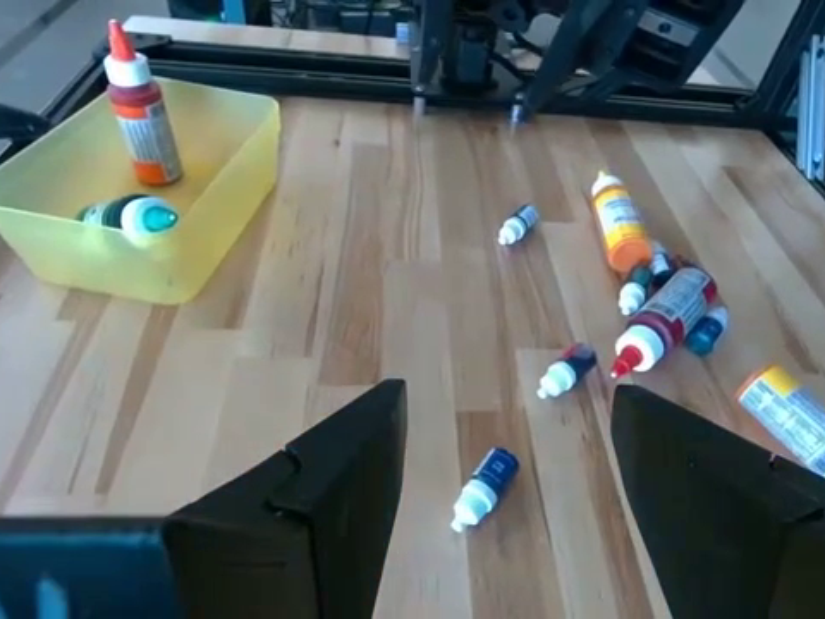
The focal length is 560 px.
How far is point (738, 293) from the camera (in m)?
0.45
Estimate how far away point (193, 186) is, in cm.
46.3
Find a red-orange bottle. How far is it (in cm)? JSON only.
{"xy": [134, 95], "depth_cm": 39.0}
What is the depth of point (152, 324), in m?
0.36
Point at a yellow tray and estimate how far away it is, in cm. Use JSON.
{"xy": [71, 172], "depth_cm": 38.9}
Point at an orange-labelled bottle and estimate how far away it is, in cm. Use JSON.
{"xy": [628, 246], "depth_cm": 43.6}
